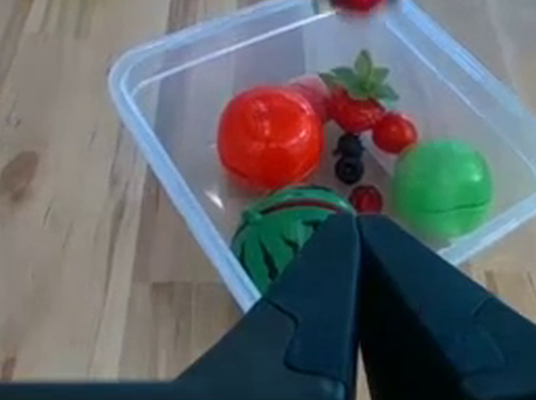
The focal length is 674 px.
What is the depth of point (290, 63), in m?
0.429
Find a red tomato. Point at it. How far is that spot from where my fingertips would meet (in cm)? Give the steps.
Where the fingertips would meet: at (364, 237), depth ≈ 10.9 cm
Red tomato: at (268, 134), depth ≈ 32.8 cm
Ahead = object depth - fingertip depth = 32.8 - 10.9 = 21.9 cm
Right of the fingertips ≈ -2.6 cm
Down from the fingertips ≈ -1.3 cm
Total distance = √(ahead² + right² + down²) = √(21.9² + (-2.6)² + (-1.3)²) = 22.1 cm
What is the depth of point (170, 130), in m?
0.385
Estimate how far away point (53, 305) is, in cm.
31.2
